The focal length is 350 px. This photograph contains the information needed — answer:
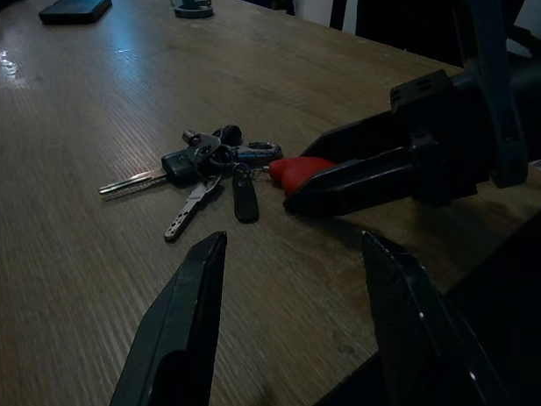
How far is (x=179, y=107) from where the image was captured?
31.7cm

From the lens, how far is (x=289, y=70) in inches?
15.81

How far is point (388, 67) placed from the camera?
423mm

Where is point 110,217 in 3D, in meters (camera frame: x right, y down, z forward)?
(-0.094, 0.008, 0.204)

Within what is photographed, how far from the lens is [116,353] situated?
143 millimetres

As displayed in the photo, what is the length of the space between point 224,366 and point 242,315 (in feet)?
0.08

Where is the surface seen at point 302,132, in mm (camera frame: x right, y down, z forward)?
(26, -59, 288)

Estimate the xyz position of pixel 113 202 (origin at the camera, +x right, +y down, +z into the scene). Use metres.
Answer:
(-0.097, -0.001, 0.214)

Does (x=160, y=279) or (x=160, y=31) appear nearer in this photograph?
(x=160, y=279)

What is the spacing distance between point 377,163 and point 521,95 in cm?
6.8

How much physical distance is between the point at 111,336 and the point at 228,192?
4.32 inches

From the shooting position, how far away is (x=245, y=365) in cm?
14.1

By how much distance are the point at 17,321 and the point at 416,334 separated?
16.5cm

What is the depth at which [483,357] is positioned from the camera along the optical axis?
64 millimetres

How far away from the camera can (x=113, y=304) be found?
160 mm

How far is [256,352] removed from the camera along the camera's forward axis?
0.476 ft

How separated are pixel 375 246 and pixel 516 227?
16.2cm

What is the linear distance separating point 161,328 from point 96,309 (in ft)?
0.35

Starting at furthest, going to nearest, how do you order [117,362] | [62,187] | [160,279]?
[62,187]
[160,279]
[117,362]

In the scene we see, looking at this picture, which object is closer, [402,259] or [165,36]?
[402,259]

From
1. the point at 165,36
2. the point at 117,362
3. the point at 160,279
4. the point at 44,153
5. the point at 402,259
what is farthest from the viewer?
the point at 165,36

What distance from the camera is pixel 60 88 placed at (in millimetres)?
343

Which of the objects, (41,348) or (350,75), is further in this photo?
(350,75)
